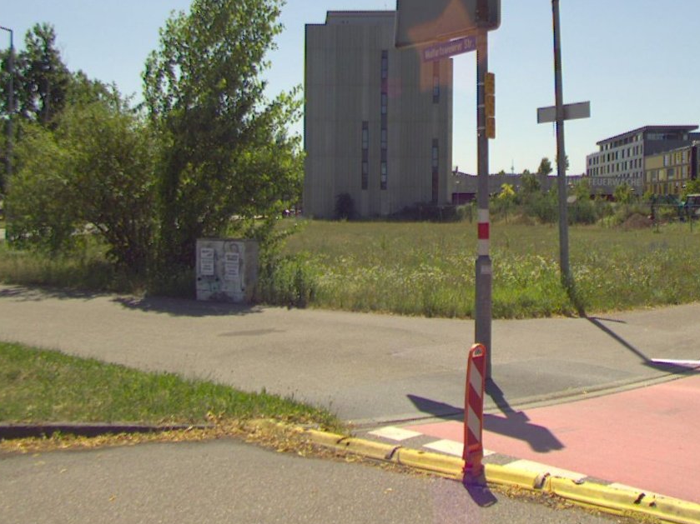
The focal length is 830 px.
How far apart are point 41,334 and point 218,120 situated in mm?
5308

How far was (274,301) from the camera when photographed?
13156 millimetres

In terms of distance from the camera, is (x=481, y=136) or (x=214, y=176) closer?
(x=481, y=136)

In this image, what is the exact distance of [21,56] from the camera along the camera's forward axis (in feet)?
138

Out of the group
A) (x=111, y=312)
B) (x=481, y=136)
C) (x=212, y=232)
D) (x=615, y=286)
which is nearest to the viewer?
(x=481, y=136)

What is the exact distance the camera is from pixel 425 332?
1042 centimetres

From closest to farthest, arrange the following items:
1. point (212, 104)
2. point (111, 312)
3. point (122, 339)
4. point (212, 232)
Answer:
1. point (122, 339)
2. point (111, 312)
3. point (212, 104)
4. point (212, 232)

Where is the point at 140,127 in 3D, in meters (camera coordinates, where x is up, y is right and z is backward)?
(2.60, -4.17, -16.66)

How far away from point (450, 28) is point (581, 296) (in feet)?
19.5

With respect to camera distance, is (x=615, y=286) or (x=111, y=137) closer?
(x=615, y=286)

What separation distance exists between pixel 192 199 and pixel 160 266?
1.33m

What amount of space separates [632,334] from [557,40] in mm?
5167

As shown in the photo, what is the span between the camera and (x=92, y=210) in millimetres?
15523

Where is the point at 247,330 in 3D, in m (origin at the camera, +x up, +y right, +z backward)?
(-0.82, -1.29, -10.60)

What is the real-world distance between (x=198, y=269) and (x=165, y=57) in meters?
4.29

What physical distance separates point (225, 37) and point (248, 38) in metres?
0.80

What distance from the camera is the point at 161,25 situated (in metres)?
15.4

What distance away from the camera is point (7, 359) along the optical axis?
849 centimetres

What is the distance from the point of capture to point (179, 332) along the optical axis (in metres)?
10.5

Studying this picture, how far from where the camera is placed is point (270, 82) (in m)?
16.0

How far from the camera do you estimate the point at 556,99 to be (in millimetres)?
13031

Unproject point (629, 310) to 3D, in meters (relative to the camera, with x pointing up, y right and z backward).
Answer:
(-0.69, 4.16, -12.17)

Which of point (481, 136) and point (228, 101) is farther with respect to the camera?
point (228, 101)
